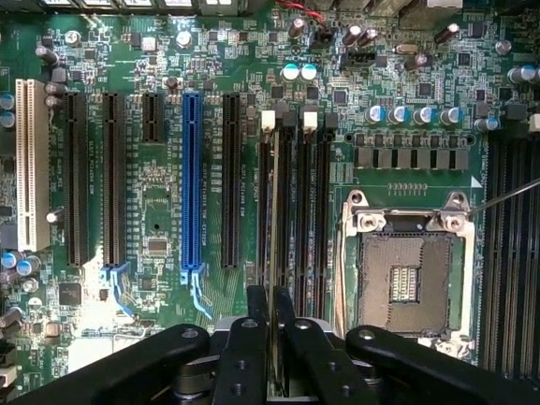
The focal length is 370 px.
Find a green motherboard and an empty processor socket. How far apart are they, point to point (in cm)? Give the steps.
Green motherboard: pixel (156, 218), depth ~ 19.9 cm
Empty processor socket: pixel (406, 279), depth ~ 20.1 cm
Difference in the image plane ~ 14.0 cm
Depth difference = 20.1 - 19.9 = 0.2 cm
Distance = sqrt(difference in the image plane**2 + depth difference**2) = sqrt(14.0**2 + 0.2**2) = 14.0 cm
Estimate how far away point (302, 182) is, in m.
0.196
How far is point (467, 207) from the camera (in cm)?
19.9
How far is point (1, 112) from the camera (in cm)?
19.4
